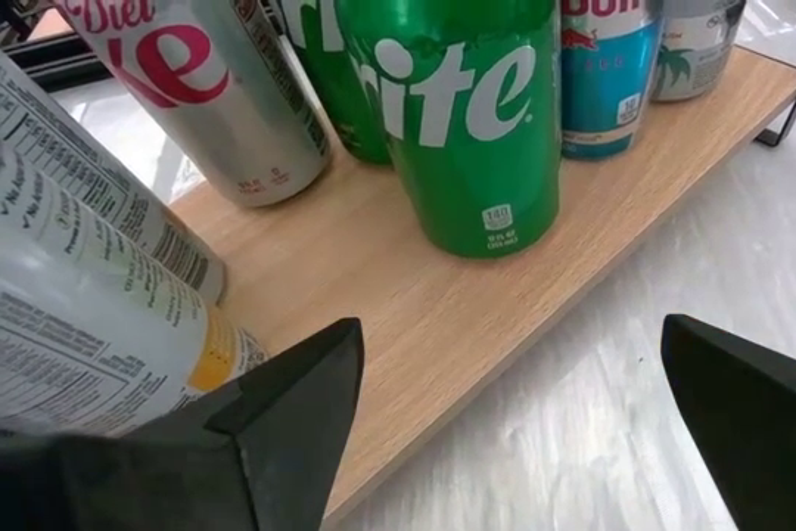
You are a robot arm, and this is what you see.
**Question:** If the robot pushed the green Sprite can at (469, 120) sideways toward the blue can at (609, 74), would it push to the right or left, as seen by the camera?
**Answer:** Right.

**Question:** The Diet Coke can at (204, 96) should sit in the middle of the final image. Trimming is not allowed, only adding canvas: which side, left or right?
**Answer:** Left.

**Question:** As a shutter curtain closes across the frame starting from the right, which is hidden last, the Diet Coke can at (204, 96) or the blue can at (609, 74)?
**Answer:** The Diet Coke can.

